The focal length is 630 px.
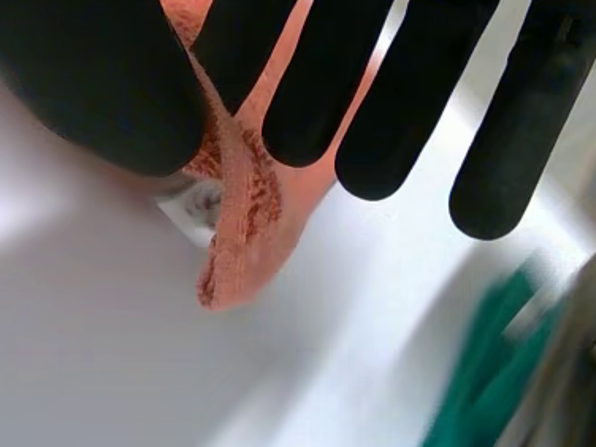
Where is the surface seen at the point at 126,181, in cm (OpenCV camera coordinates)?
(-5.8, -1.4, 21.0)

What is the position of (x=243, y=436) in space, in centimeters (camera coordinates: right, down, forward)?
(-1.8, 6.8, 20.1)

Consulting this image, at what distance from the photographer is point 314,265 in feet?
0.899

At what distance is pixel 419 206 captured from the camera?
37.8 centimetres

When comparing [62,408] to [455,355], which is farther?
[455,355]

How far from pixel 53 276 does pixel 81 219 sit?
0.021 m

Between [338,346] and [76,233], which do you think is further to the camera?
[338,346]

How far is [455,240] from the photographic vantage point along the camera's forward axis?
14.98 inches

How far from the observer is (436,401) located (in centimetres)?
27.2

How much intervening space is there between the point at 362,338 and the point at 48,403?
0.136m

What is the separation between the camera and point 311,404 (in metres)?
0.227

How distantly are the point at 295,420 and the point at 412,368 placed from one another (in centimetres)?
7.8

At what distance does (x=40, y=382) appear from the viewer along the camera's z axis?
6.65 inches

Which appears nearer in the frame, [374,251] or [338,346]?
[338,346]

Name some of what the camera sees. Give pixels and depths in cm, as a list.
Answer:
- small white label (187, 208): 21.9 cm

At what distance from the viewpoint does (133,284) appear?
0.198m

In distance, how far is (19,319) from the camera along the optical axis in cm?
17.3

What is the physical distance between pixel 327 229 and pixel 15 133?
0.491 feet
